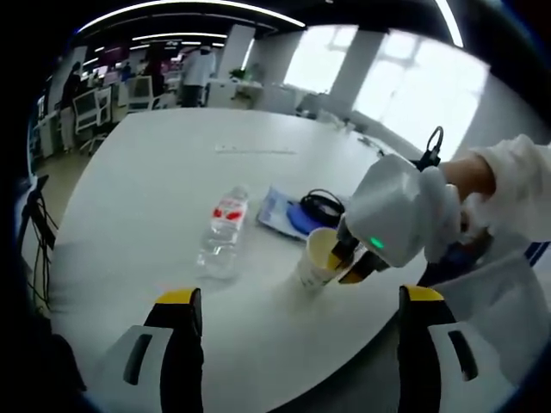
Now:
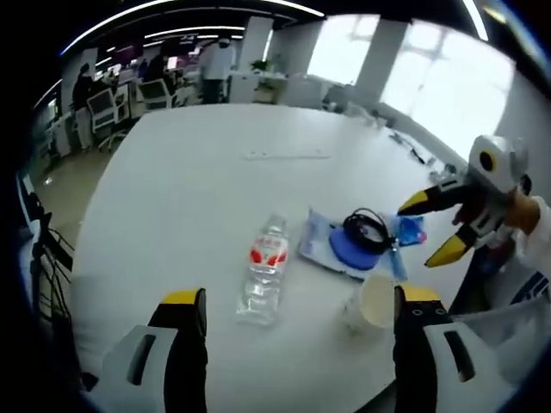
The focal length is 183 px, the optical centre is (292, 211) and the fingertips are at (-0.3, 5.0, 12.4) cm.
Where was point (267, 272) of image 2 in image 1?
[227, 231]
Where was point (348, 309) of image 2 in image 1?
[301, 265]
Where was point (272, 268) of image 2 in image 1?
[231, 224]
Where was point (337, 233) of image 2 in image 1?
[295, 208]
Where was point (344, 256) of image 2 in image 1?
[300, 226]
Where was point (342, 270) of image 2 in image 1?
[296, 235]
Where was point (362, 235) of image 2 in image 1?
[317, 209]
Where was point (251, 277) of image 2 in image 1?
[212, 237]
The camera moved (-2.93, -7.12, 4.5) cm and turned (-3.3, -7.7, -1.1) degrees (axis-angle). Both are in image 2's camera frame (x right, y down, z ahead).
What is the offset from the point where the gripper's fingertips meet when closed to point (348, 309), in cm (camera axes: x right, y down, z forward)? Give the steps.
Match in image 1: (301, 265)
Lens distortion: too large to triangulate
Depth by eye ≈ 20.4 cm
Right of the camera ≈ 7.2 cm
Down from the camera ≈ 12.6 cm
Offset = (right, down, depth) - fingertips = (7.2, 12.6, 20.4) - (-0.3, 5.0, 12.4) = (7.5, 7.6, 8.0) cm
Between the fingers? no
